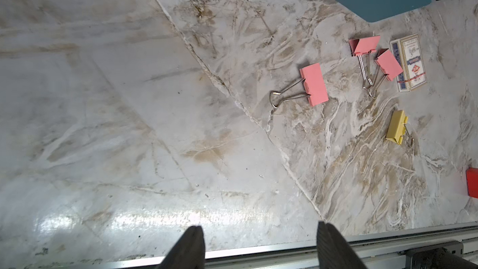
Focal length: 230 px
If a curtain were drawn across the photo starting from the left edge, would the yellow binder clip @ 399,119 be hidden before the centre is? No
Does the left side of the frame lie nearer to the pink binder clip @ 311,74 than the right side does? No
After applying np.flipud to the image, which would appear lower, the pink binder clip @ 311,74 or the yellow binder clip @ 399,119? The pink binder clip
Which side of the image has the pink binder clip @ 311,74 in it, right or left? Right
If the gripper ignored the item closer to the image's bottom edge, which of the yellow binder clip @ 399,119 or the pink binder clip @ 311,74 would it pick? The pink binder clip
